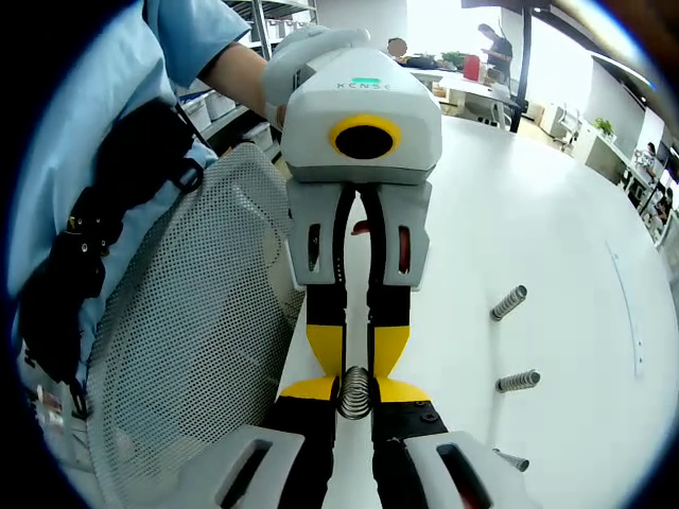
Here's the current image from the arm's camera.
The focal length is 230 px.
Looking through the camera, the spot at (499,135) is about 18 inches away.
By my estimate, the spot at (445,185) is 13 inches from the camera.
The range from the camera to the spot at (449,93) is 101 inches.
Of the spot at (477,148) and the spot at (294,333), nearest the camera position is the spot at (294,333).
The estimated depth of the spot at (262,355) from the camera is 9 inches.
The segment joining the spot at (445,185) and the spot at (294,333) has a length of 13 inches.
By my estimate, the spot at (257,217) is 9 inches from the camera.
